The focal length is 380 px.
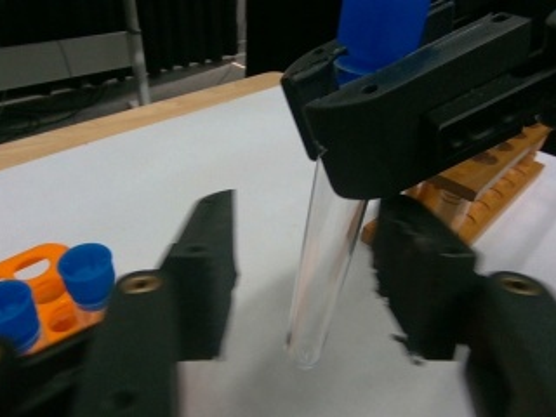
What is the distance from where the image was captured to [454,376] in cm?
22.5

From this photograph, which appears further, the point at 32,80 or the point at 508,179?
the point at 32,80

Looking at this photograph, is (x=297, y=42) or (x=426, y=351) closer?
(x=426, y=351)

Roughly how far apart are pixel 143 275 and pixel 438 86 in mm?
63

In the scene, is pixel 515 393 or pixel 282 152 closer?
pixel 515 393

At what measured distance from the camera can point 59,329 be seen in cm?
18.2

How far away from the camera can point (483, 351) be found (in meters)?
0.07

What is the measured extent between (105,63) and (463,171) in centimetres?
178.8

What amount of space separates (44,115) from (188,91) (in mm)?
765

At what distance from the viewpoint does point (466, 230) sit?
1.027ft

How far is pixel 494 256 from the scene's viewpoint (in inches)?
12.31

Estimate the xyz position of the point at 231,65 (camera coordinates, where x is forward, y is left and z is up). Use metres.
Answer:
(2.622, 0.323, 1.000)

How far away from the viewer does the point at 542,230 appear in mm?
344

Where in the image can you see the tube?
(329,261)

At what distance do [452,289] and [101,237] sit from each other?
284 millimetres

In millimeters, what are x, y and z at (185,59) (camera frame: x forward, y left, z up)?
(2409, 599, 955)

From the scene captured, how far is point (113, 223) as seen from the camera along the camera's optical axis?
31.1 cm

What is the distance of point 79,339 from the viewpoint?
2.60 inches

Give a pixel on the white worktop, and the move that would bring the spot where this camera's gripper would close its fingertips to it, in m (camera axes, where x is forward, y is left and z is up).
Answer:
(119, 174), offset (0.255, 0.164, 0.041)
